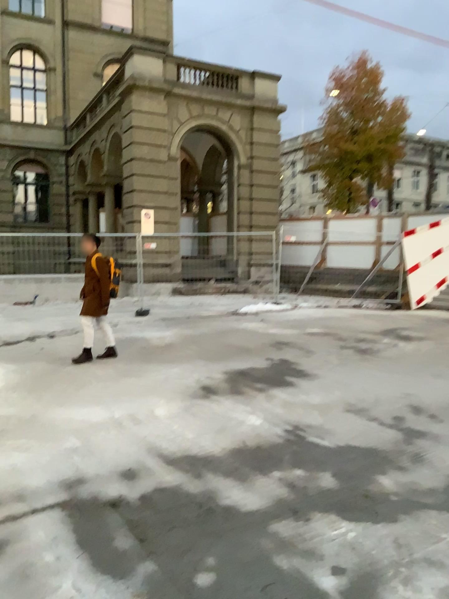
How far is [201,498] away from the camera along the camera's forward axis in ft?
9.76

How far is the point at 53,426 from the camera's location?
427 cm

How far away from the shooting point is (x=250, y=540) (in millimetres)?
2531

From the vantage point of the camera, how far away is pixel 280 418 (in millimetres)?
4398

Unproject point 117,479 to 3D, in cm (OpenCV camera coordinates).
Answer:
(-70, 122, 325)

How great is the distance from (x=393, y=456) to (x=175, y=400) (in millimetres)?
2208

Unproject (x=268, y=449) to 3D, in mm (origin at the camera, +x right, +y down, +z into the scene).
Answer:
(341, 1173, 3732)

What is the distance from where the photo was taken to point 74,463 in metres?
3.51

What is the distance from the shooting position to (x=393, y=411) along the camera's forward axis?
175 inches

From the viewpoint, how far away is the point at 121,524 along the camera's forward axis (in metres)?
2.71

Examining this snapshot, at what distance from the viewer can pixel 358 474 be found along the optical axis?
10.7 feet

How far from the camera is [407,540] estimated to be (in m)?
2.51

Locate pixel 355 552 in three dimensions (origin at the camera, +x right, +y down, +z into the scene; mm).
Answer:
(644, 1265, 2426)

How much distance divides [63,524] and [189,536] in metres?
0.72
